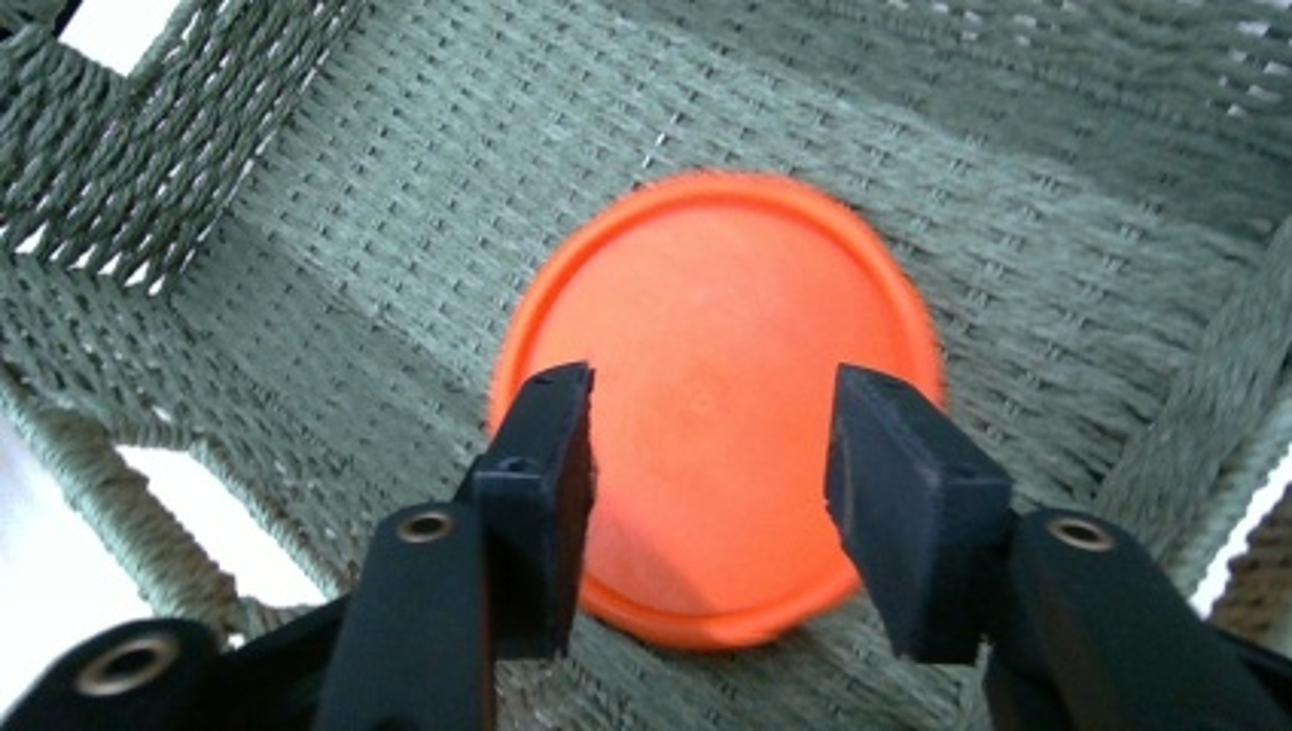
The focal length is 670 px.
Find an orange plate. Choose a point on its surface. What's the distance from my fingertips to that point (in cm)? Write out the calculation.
Where the fingertips would meet: pixel (697, 404), depth ≈ 11.2 cm
Orange plate: pixel (729, 287), depth ≈ 21.9 cm
Forward = object depth − fingertip depth = 21.9 − 11.2 = 10.7 cm
Right of the fingertips ≈ 1.9 cm
Down from the fingertips ≈ -3.2 cm
Total distance = √(forward² + right² + down²) = √(10.7² + 1.9² + (-3.2)²) = 11.3 cm
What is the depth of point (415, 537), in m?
0.067
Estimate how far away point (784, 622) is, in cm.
18.8
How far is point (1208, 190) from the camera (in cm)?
19.4
